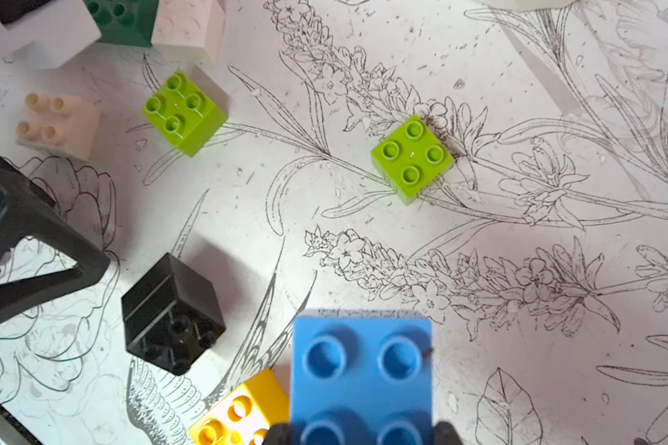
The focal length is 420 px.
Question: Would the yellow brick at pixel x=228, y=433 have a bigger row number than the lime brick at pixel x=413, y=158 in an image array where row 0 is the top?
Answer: Yes

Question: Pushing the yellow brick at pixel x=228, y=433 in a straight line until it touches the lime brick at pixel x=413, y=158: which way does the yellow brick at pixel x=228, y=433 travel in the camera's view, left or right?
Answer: Right

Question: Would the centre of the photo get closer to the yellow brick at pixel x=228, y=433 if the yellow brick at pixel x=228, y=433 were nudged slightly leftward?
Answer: No

